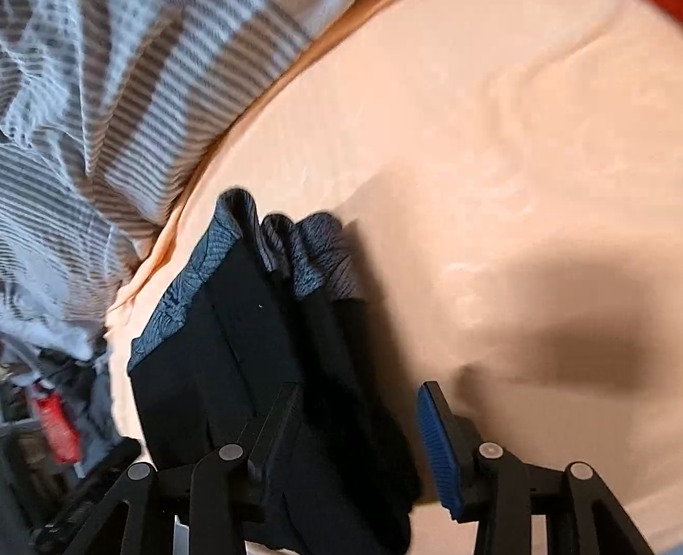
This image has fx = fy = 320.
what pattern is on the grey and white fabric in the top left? It has thin stripes.
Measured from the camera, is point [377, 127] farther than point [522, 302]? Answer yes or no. yes
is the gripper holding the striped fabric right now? No, the striped fabric is lying away from the gripper fingers.
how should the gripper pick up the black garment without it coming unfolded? pinch all the layers together, lift slowly
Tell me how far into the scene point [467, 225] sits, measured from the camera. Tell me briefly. The photo places point [467, 225] at a depth of 0.148 m.
